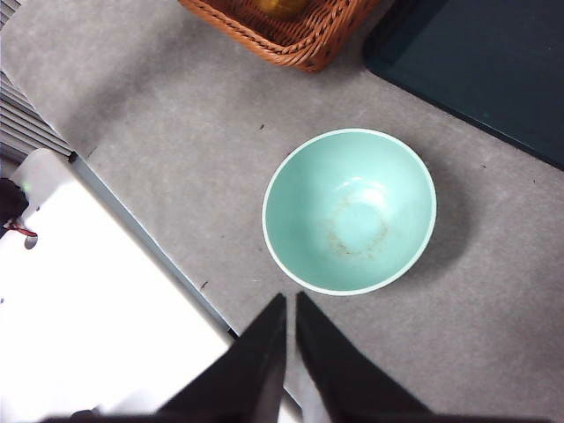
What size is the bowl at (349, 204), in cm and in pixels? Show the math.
True size ≈ 12.1 cm
Opposite edges: (263, 211), (435, 211)
Size in pixels = 435 − 263 = 172 px
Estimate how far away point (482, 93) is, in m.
0.315
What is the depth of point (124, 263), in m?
0.390
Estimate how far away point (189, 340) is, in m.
0.341
